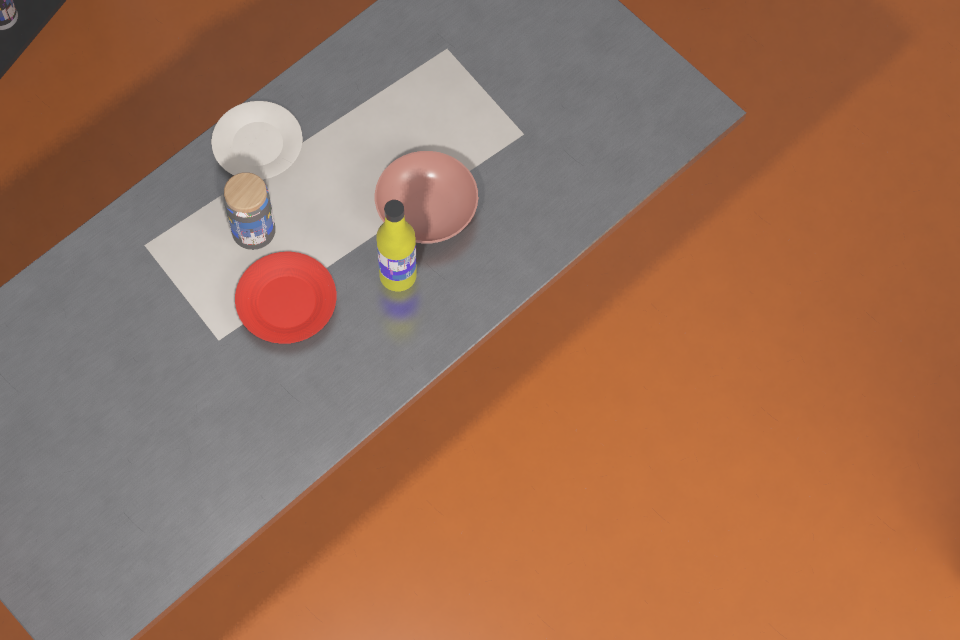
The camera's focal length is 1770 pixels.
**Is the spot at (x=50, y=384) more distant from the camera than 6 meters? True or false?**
false

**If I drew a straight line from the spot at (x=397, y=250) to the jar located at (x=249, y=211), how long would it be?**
0.24 meters

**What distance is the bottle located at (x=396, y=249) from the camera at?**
2.72 meters

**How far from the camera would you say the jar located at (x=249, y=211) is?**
2.75 meters

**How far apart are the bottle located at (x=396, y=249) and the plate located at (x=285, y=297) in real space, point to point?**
0.23 meters

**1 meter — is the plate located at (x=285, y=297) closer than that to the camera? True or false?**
false

